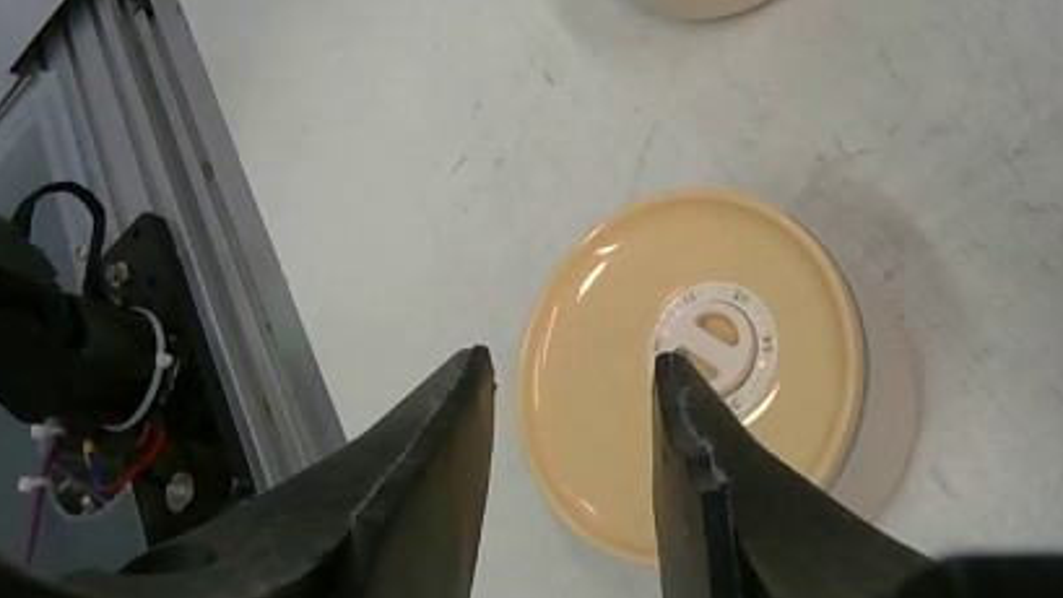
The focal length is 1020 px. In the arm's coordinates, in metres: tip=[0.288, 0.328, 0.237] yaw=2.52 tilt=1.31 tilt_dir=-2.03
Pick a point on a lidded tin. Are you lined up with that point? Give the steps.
Lidded tin: pixel (783, 401)
Where the gripper would land if lowered straight down: (941, 531)
Gap right in the picture ≈ -0.023 m
Gap up in the picture ≈ 0.029 m
Picture right, in the arm's axes = (cos(yaw), sin(yaw)) = (cos(2.52), sin(2.52)) = (-0.813, 0.582)
Picture up, in the arm's axes = (-sin(yaw), cos(yaw)) = (-0.582, -0.813)
Move = gap right × picture right + gap up × picture up = -0.023 × (-0.813, 0.582) + 0.029 × (-0.582, -0.813) = (0.002, -0.037) m
Goal = tip + move = (0.288, 0.328) + (0.002, -0.037) = (0.290, 0.291) m
Length of the move = √(0.002² + (-0.037)²) = 0.037 m
Lined up (within 0.02 m)? 0.037 ≥ 0.02, so no
